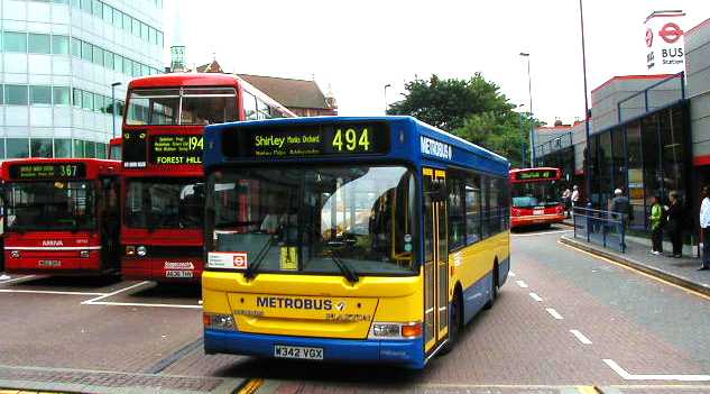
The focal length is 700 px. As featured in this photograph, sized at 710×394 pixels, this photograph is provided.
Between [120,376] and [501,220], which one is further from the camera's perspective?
[501,220]

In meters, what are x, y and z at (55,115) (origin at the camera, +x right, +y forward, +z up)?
(-22.40, 52.44, 6.13)

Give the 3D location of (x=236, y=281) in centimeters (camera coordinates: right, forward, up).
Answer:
(-117, 688, -83)

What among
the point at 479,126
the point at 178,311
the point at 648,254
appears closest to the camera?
the point at 178,311

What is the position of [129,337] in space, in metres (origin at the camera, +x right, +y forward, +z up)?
(-3.06, 9.52, -1.90)

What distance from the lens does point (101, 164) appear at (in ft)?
48.5

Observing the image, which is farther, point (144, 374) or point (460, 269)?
point (460, 269)

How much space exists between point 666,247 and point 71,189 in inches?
639

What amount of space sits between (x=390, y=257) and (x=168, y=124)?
770cm

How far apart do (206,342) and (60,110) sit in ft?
166

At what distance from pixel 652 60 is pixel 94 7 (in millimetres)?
42255

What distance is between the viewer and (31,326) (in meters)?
10.4

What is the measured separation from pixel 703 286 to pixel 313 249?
9162 mm

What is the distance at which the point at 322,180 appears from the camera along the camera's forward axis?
22.5 ft

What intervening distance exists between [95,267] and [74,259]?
17.9 inches

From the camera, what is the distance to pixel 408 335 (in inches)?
254

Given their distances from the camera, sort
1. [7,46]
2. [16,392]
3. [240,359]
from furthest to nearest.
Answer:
[7,46]
[240,359]
[16,392]

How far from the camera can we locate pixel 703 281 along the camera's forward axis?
13.5 metres

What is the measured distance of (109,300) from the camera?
13.2m

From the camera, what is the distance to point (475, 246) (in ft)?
32.1

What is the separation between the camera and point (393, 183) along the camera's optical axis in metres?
6.65

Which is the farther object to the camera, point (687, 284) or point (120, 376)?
point (687, 284)

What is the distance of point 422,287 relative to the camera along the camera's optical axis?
21.6ft
